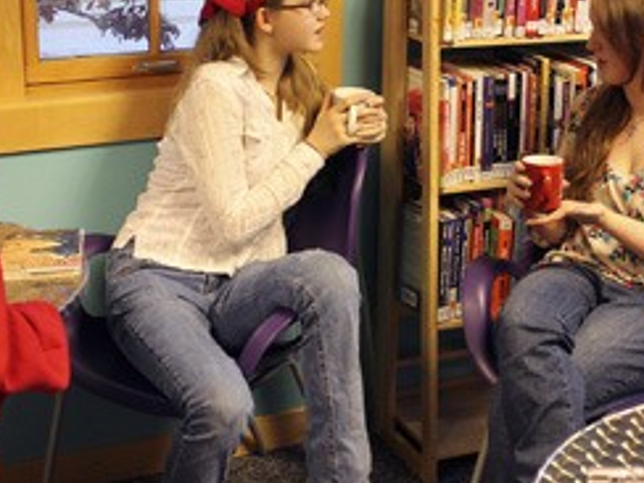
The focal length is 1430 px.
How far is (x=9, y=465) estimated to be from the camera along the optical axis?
3.27m

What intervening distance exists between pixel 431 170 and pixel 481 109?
19cm

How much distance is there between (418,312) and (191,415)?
89cm

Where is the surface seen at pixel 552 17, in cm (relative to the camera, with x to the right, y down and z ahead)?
(53, -51, 323)

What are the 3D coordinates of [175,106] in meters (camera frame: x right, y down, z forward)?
(-0.29, -0.27, 2.89)

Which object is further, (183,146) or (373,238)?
(373,238)

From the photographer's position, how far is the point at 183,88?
2.88 metres

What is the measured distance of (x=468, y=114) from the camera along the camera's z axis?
126 inches

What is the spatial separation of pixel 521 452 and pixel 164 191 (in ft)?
2.91

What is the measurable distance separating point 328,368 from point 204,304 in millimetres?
284

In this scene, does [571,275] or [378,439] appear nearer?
[571,275]

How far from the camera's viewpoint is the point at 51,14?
10.4ft

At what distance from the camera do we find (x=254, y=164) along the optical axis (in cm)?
284

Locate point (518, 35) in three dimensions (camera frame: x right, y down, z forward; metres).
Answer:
(0.44, -0.46, 3.19)

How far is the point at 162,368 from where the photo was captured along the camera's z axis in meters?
2.65

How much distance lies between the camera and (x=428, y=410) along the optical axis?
3295mm

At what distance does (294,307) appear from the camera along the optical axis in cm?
276

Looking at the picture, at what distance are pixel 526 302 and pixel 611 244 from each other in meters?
0.24

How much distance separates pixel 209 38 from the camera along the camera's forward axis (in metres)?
2.87

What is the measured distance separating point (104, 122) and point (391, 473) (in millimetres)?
1064
